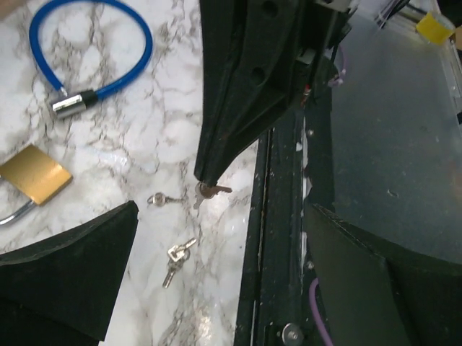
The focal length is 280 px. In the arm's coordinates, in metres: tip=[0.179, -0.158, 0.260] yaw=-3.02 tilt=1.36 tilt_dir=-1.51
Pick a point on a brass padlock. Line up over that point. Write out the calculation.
Brass padlock: pixel (31, 171)
Going straight down, the gripper lands at: (172, 275)
Offset right in the picture ≈ -0.179 m
Offset up in the picture ≈ 0.107 m
Picture right, in the arm's axes = (cos(yaw), sin(yaw)) = (cos(-3.02), sin(-3.02)) = (-0.993, -0.121)
Picture up, in the arm's axes = (-sin(yaw), cos(yaw)) = (0.121, -0.993)
Move = offset right × picture right + offset up × picture up = -0.179 × (-0.993, -0.121) + 0.107 × (0.121, -0.993) = (0.191, -0.085) m
Target = tip + move = (0.179, -0.158) + (0.191, -0.085) = (0.370, -0.243) m
Distance to move = √(0.191² + (-0.085)²) = 0.209 m
Already lined up (within 0.02 m)? 0.209 ≥ 0.02, so no
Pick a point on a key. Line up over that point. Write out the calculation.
Key: pixel (159, 200)
Going straight down, the gripper lands at: (172, 275)
Offset right in the picture ≈ -0.026 m
Offset up in the picture ≈ 0.097 m
Picture right, in the arm's axes = (cos(yaw), sin(yaw)) = (cos(-3.02), sin(-3.02)) = (-0.993, -0.121)
Picture up, in the arm's axes = (-sin(yaw), cos(yaw)) = (0.121, -0.993)
Move = offset right × picture right + offset up × picture up = -0.026 × (-0.993, -0.121) + 0.097 × (0.121, -0.993) = (0.038, -0.093) m
Target = tip + move = (0.179, -0.158) + (0.038, -0.093) = (0.217, -0.251) m
Distance to move = √(0.038² + (-0.093)²) = 0.100 m
Already lined up (within 0.02 m)? 0.100 ≥ 0.02, so no
